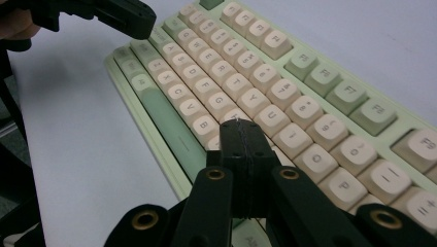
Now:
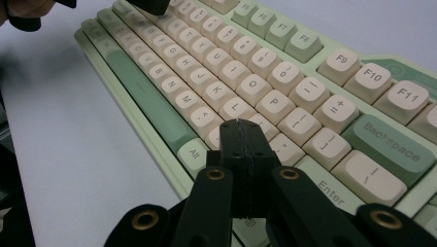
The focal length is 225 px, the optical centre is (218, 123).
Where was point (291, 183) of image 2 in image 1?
on the gripper
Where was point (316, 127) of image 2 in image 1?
hidden
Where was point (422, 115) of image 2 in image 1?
out of view
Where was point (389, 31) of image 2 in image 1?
out of view
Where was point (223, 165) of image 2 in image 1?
on the gripper
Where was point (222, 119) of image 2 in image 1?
hidden
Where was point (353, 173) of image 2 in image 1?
out of view
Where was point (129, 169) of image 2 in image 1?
hidden
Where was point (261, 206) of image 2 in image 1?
on the gripper
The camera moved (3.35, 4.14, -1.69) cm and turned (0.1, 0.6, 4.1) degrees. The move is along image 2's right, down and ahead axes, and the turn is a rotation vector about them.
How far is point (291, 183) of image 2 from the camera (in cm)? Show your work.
In image 1: it moves with the camera, so can't triangulate
Depth by eye ≈ 6.3 cm
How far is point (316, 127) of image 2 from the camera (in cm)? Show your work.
In image 1: hidden, so can't triangulate
Depth by eye ≈ 12.1 cm
